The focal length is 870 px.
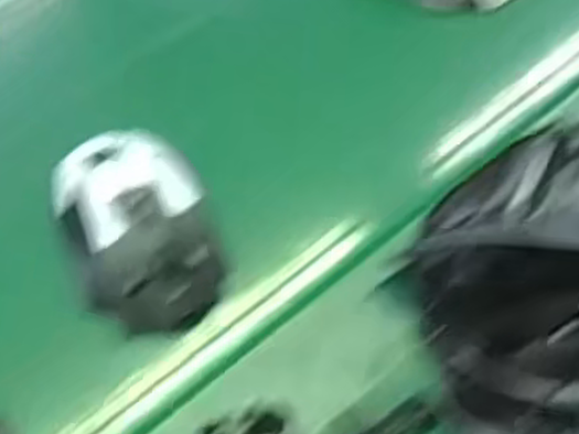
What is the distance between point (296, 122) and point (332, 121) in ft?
0.124

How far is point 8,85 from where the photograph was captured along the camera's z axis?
59.5 cm

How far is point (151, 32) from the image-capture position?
2.347 feet

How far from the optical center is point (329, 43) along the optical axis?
0.829 m

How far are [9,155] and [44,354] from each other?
155 millimetres

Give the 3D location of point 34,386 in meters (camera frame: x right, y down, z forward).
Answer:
(-0.191, 0.127, 0.623)

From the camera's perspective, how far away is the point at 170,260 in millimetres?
412

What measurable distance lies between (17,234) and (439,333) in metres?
0.336

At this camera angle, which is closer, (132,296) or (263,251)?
(132,296)

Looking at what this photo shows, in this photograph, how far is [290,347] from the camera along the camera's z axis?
0.417 metres

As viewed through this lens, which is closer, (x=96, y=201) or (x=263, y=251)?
(x=96, y=201)

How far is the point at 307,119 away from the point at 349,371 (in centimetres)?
44.1

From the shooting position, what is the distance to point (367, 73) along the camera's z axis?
2.776 feet

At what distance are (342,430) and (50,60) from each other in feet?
1.242

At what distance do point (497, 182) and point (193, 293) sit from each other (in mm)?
170

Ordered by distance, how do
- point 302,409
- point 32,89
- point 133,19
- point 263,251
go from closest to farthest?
1. point 302,409
2. point 32,89
3. point 133,19
4. point 263,251

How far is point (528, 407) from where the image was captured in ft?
1.310

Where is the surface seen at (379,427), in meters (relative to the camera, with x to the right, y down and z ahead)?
(0.038, 0.094, 0.394)

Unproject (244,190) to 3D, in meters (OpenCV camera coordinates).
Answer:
(-0.043, -0.024, 0.779)

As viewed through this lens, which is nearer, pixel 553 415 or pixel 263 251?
pixel 553 415

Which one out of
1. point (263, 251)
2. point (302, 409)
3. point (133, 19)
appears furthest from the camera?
point (263, 251)

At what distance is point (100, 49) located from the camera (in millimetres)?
674

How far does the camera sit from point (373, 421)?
39.4 centimetres
